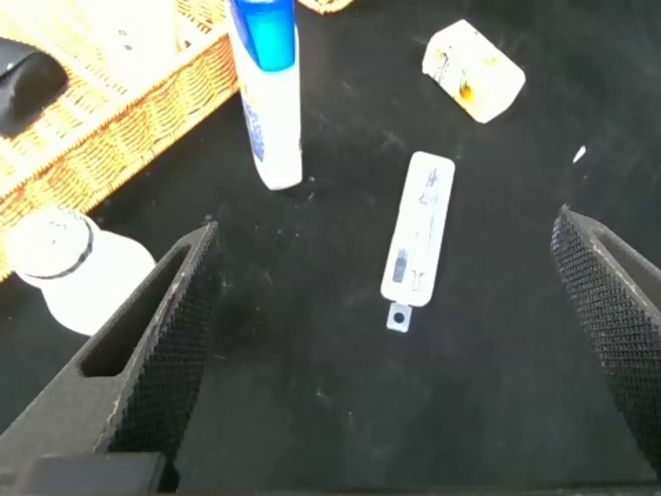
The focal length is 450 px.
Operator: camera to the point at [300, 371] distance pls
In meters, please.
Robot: Maybe 0.296 m.
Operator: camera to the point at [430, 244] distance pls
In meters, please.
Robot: Maybe 0.335 m.
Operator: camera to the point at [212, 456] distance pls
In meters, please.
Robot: Maybe 0.274 m.
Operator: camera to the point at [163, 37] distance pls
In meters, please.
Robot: Maybe 0.334 m.
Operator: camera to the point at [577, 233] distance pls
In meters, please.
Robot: Maybe 0.105 m.
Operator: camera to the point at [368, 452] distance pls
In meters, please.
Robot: Maybe 0.276 m.
